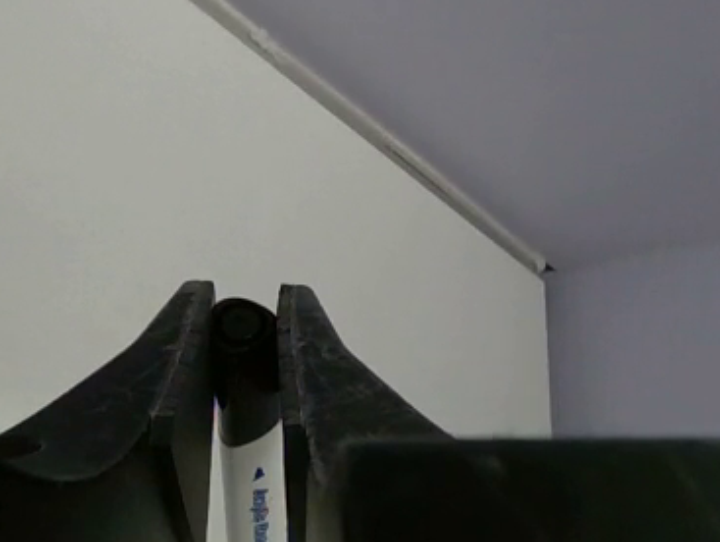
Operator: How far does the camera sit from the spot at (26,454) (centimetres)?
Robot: Approximately 6.8 centimetres.
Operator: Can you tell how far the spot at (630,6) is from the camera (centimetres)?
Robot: It's about 57.4 centimetres away.
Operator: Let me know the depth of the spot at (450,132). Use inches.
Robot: 29.4 inches, roughly.
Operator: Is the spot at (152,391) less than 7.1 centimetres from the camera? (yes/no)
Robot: no
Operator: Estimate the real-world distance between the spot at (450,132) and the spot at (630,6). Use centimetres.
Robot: Somewhere around 21.4 centimetres.
